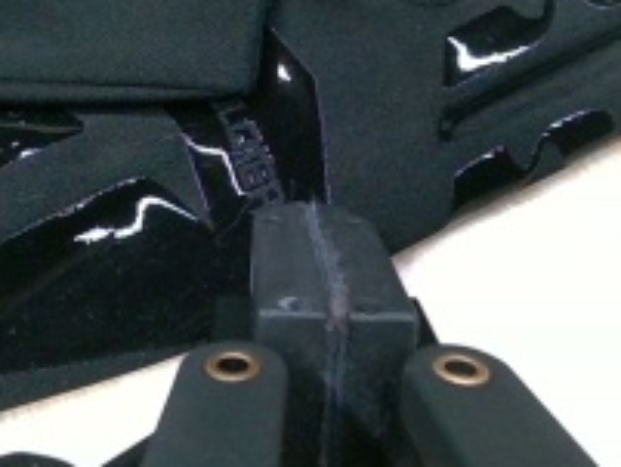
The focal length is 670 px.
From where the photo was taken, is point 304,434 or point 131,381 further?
point 131,381

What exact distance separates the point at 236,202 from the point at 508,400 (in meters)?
0.049

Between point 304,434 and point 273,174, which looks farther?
point 273,174

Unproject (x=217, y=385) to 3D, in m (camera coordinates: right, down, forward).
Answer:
(-0.009, 0.014, 0.064)

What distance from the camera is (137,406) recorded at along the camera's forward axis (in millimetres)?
97

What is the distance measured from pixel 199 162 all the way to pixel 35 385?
1.57 inches

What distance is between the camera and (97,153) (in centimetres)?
9.9

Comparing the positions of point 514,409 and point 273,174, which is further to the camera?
point 273,174

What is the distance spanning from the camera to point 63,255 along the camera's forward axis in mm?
95

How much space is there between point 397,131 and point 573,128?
0.027 metres

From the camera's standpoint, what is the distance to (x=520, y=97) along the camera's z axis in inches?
4.23

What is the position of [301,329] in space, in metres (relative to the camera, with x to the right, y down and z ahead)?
(-0.001, 0.010, 0.072)

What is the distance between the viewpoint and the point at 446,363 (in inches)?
2.79

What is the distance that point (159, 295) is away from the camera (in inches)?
3.80

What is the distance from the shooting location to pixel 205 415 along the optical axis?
0.060m

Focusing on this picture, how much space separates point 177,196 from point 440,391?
0.049 m

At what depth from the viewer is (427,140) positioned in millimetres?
103

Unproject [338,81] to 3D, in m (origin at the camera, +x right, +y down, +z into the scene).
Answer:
(0.004, -0.024, 0.105)

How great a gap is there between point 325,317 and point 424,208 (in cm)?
3.7

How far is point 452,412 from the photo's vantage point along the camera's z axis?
0.064m
